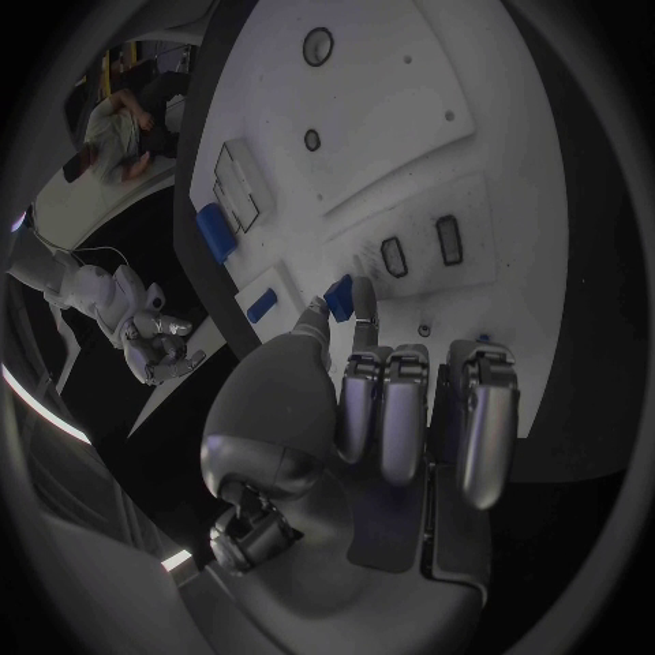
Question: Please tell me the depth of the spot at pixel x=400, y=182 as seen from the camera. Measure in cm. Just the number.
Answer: 9.4

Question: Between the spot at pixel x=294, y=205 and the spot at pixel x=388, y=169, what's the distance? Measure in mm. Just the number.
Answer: 88

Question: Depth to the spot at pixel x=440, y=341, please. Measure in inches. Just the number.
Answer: 5.4

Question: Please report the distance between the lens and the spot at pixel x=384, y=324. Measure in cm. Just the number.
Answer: 16.4

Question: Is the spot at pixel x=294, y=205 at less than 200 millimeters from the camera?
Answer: yep

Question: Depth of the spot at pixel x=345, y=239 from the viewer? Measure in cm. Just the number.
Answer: 12.9

